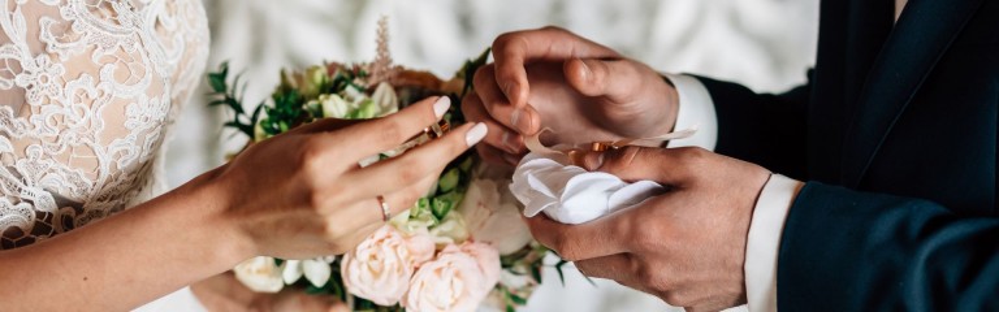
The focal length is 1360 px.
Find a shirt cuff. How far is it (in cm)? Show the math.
Location: (693, 113)
Opposite edges: (684, 76), (704, 148)
Size in pixels = √((704 − 684)² + (148 − 76)²) = 75 px
Real size ≈ 5.0 cm
Depth = focal length × real size ÷ size in pixels = 1360 × 5.0 ÷ 75 = 90.7 cm
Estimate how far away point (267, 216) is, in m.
0.702
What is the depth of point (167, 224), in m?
0.714
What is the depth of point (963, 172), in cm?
71.2
